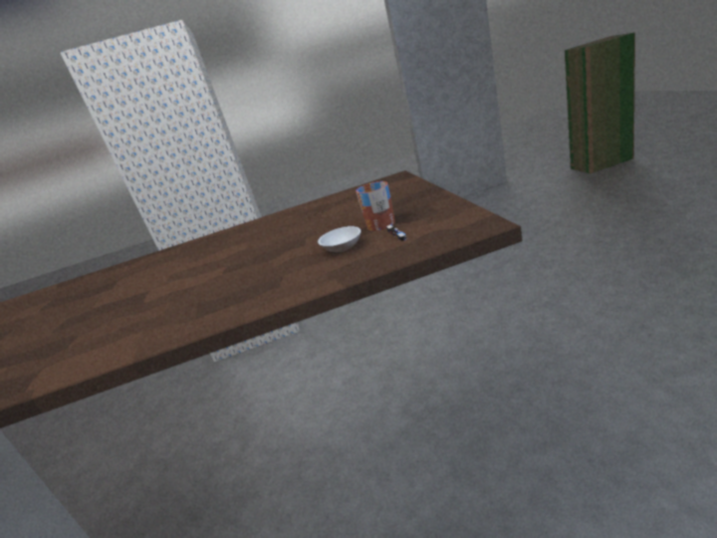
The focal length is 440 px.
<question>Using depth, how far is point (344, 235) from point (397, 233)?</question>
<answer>About 111 millimetres</answer>
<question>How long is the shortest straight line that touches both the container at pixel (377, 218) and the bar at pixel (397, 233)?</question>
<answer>About 15 millimetres</answer>
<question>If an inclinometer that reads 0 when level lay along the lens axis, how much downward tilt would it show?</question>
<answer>About 25 degrees</answer>
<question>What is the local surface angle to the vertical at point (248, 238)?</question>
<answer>About 90 degrees</answer>
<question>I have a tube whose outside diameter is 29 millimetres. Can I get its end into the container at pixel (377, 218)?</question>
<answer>Yes</answer>
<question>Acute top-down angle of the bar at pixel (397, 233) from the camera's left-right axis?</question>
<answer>About 71 degrees</answer>
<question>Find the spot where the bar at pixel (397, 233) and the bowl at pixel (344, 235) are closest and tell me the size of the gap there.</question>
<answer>About 54 millimetres</answer>
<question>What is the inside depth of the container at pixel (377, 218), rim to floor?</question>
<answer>About 74 millimetres</answer>
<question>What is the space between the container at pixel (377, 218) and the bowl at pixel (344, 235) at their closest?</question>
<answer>About 36 millimetres</answer>
